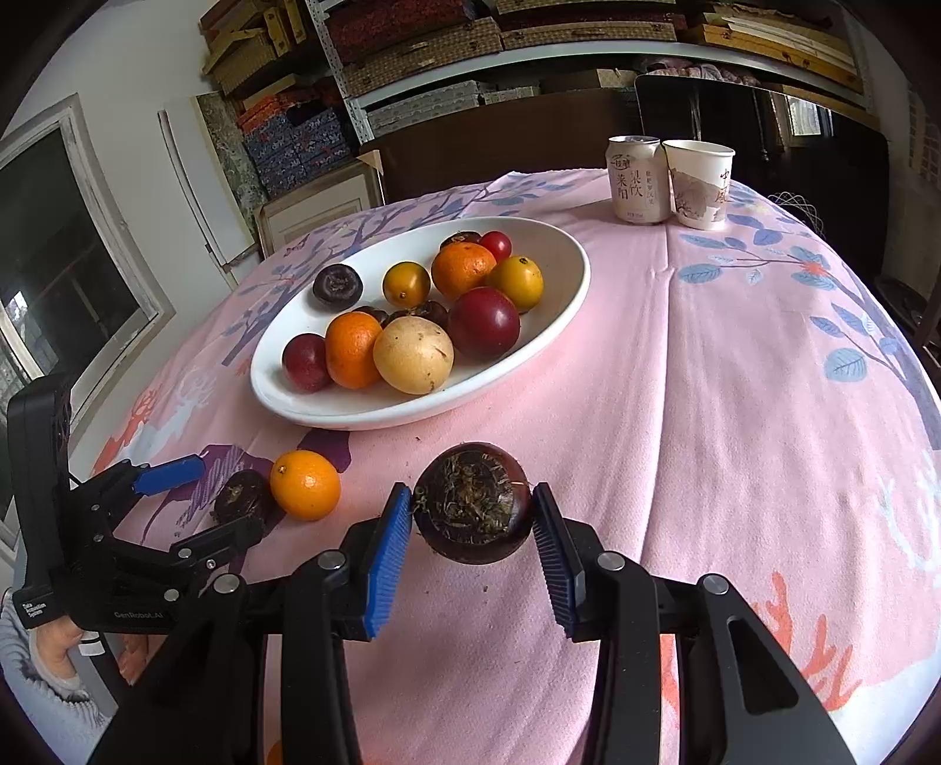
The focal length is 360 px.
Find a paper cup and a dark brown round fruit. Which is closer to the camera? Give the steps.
Paper cup: at (700, 168), depth ≈ 22.5 cm
Dark brown round fruit: at (471, 503), depth ≈ 10.4 cm
Comparison: 10.4 < 22.5
Answer: dark brown round fruit
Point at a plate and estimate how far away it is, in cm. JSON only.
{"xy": [563, 277], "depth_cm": 23.3}
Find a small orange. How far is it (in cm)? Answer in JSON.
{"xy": [351, 333], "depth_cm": 19.4}
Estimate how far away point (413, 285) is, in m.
0.251
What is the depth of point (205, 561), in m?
0.118
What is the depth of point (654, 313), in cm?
20.9
